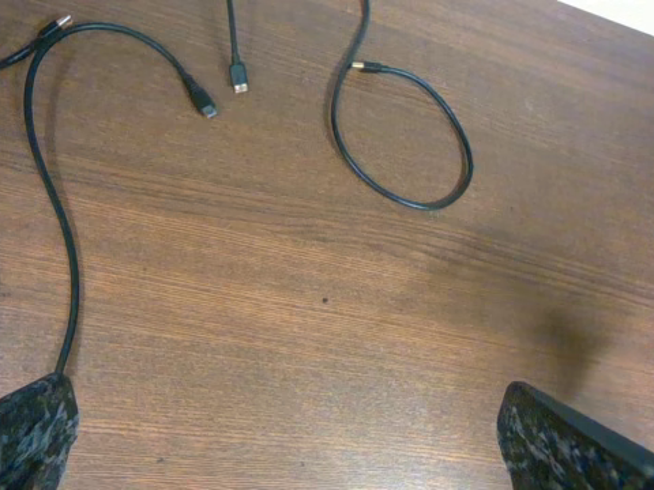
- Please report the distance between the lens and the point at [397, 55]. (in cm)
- Approximately 49.9 cm.
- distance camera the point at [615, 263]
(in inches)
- Approximately 20.0 in.
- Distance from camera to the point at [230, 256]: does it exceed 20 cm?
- Yes.
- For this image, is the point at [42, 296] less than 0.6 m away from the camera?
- Yes.
